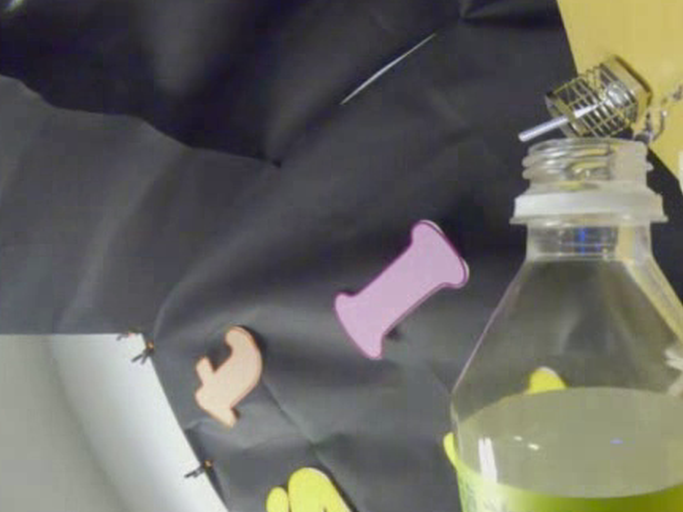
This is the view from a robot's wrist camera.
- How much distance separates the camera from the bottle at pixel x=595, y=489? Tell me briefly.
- 0.065 m or so.
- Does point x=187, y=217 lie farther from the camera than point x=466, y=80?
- Yep.
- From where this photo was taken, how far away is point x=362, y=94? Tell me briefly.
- Roughly 1.091 m.
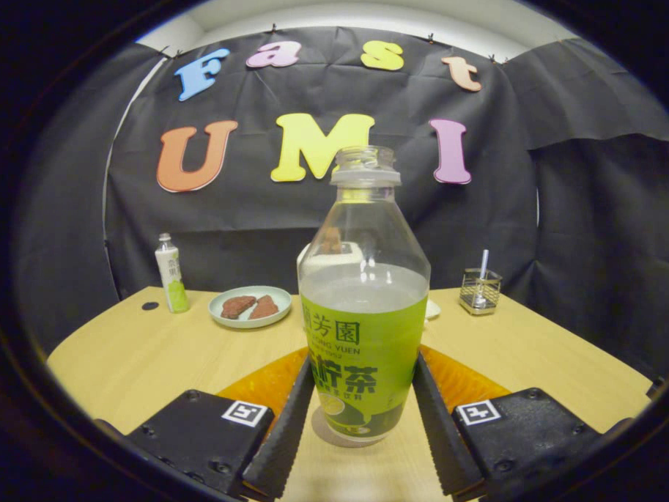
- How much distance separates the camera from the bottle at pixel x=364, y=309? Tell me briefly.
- 0.086 m or so.
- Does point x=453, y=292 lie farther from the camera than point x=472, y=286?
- Yep.
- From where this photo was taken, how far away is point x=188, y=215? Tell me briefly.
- Roughly 0.637 m.
